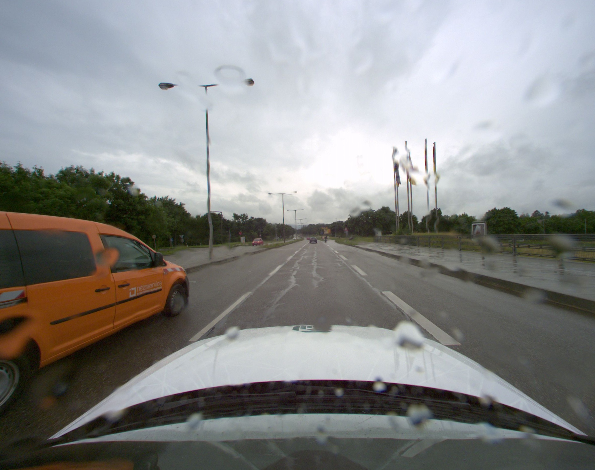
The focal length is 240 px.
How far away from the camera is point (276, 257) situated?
16.7m

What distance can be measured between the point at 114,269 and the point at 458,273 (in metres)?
9.83

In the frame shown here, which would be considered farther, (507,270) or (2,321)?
(507,270)

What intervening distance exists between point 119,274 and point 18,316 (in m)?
1.23

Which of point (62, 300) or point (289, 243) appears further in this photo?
point (289, 243)

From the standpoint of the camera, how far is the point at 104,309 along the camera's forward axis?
3192 mm

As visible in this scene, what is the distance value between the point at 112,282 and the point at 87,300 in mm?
441

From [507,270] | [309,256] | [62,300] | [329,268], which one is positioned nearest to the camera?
[62,300]

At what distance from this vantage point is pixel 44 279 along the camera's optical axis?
247 centimetres

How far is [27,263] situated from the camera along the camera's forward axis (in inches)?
90.9

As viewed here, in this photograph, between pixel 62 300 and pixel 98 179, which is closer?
pixel 62 300

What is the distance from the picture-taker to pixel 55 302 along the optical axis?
2.61 m

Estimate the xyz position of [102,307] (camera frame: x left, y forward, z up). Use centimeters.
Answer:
(243, 312, -90)

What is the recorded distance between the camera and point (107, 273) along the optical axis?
3.38m

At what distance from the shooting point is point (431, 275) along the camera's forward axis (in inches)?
330

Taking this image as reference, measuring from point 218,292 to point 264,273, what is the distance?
10.6 feet

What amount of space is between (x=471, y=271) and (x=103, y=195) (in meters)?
30.8

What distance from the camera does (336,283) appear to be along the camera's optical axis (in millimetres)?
7574

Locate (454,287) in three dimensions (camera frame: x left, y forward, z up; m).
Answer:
(-4.44, 6.49, -1.46)

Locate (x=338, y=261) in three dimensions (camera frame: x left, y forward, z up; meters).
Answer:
(-2.45, 13.66, -1.53)

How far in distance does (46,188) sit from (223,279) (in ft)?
79.0

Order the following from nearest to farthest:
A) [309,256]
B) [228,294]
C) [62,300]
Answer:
[62,300] < [228,294] < [309,256]

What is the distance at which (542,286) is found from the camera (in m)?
5.24
